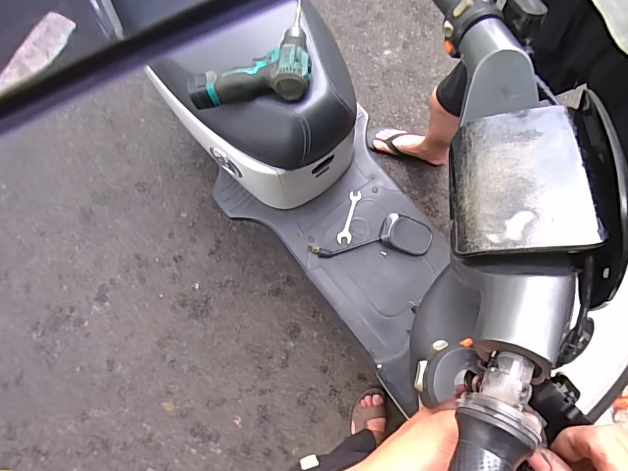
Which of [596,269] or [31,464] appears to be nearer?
[596,269]

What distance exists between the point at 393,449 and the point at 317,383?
39.51 inches

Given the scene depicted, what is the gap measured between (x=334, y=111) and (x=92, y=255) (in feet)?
3.344

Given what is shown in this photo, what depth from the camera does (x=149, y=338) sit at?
4.343 ft

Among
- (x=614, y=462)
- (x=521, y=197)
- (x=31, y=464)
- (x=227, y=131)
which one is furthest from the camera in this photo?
(x=31, y=464)

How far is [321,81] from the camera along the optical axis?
72.6 cm

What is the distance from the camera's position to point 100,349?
1.313 meters

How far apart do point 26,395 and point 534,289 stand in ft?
4.790

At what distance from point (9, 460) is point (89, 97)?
44.94 inches

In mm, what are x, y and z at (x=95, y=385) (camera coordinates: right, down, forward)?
(-621, 429, 1285)

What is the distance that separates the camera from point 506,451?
228 mm

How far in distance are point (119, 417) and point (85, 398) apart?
11.8cm

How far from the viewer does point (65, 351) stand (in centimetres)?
132.1

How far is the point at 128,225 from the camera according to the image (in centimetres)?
142.6

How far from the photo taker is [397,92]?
1.480 metres

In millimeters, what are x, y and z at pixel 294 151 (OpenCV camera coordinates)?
(-32, -152, 761)

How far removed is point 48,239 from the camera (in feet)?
4.664

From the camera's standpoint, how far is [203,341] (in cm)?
130.8

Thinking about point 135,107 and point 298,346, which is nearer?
point 298,346

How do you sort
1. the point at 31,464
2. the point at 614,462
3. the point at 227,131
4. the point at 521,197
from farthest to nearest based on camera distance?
the point at 31,464, the point at 227,131, the point at 521,197, the point at 614,462

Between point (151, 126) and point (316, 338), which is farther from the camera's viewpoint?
point (151, 126)

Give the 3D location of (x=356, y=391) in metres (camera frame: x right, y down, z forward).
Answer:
(0.131, 0.458, 1.249)

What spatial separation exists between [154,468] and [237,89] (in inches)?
41.86
